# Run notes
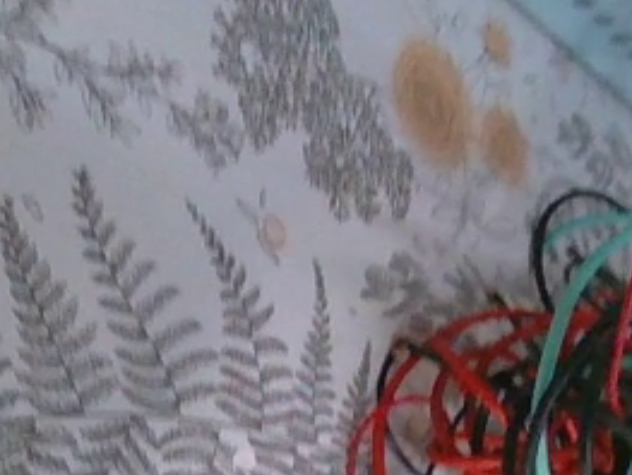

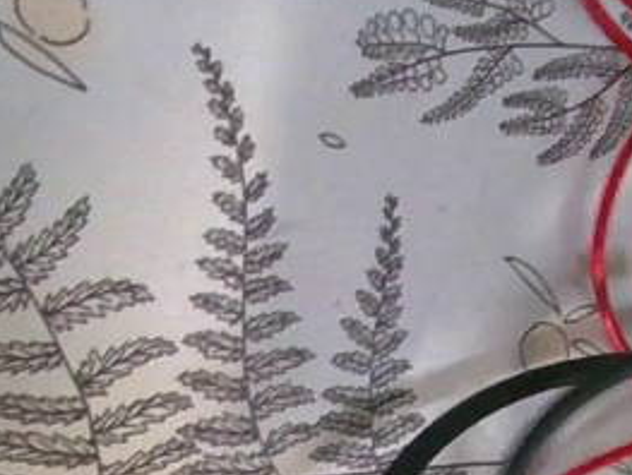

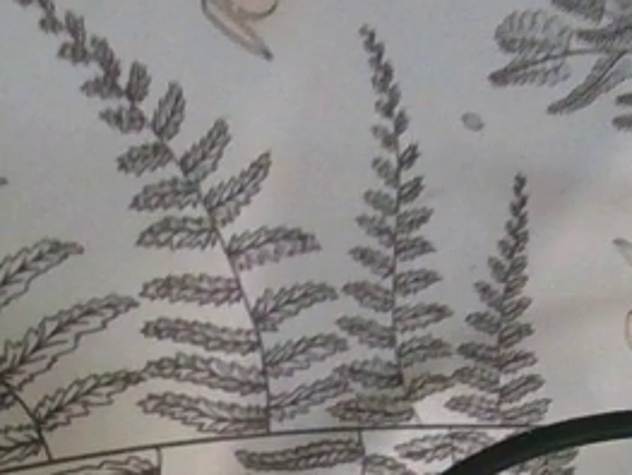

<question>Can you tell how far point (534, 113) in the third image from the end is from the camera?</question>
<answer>13.9 in.</answer>
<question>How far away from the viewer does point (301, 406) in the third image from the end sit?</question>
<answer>9.1 in.</answer>
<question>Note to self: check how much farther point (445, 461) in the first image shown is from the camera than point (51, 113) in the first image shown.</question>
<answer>2.4 in.</answer>
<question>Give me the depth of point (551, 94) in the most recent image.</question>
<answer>5.1 in.</answer>
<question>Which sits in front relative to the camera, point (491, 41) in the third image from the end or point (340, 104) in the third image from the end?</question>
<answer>Point (340, 104) in the third image from the end.</answer>
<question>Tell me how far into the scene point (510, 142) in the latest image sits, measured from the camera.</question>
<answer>5.0 in.</answer>
